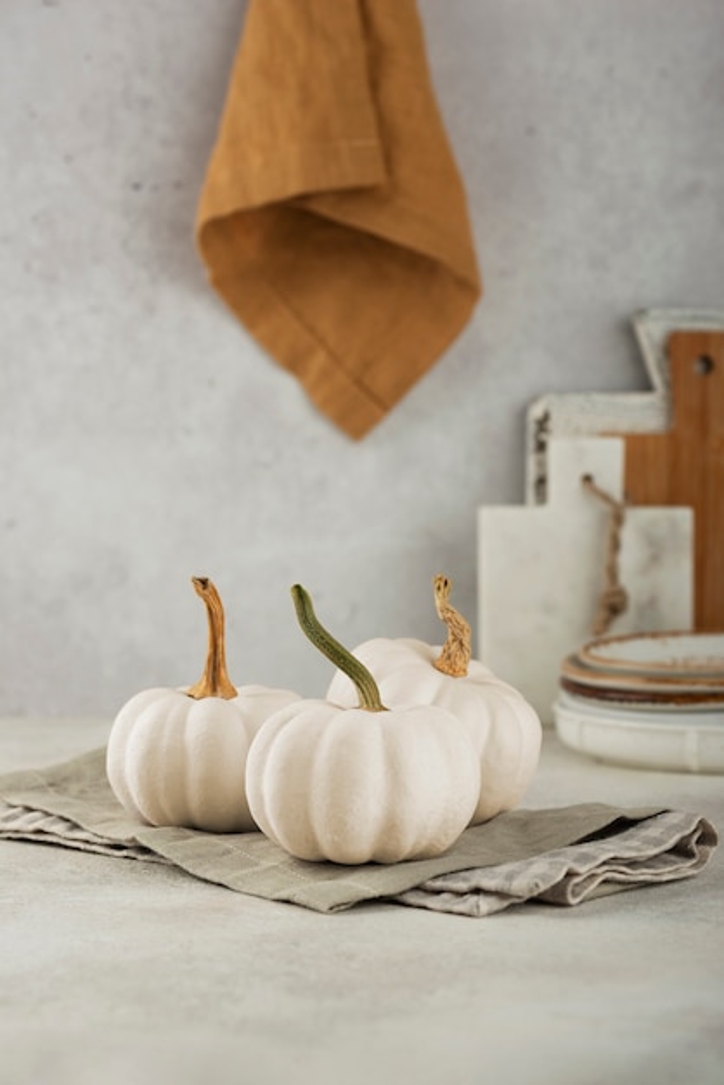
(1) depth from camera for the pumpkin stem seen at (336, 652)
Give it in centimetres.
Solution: 87.8 centimetres.
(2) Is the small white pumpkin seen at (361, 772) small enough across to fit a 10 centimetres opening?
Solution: Yes.
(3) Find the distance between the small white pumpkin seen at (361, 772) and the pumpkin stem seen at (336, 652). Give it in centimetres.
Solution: 4.8 centimetres.
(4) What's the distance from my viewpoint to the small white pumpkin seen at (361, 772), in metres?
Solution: 0.863 metres.
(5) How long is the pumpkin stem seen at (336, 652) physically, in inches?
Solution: 2.3 inches.
